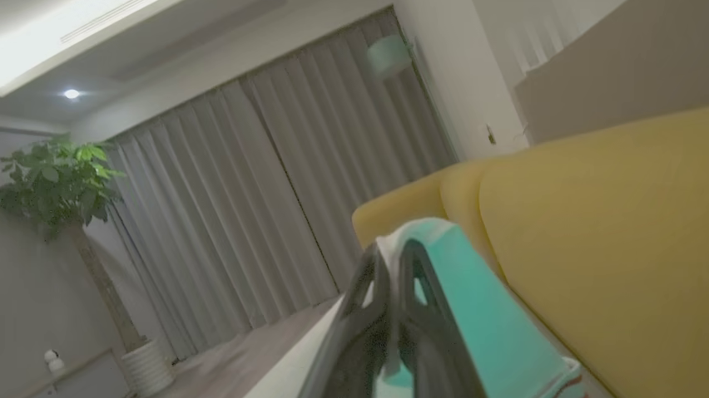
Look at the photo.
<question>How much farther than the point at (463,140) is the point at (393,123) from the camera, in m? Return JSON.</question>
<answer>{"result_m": 0.79}</answer>
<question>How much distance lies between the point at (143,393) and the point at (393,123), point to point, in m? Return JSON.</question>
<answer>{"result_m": 2.88}</answer>
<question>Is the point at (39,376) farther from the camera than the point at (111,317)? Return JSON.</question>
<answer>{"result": false}</answer>
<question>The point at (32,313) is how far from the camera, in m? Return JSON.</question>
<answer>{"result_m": 2.78}</answer>
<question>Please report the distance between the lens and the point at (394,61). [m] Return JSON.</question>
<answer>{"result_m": 3.01}</answer>
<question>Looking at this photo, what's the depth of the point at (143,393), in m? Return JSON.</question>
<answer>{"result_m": 3.04}</answer>
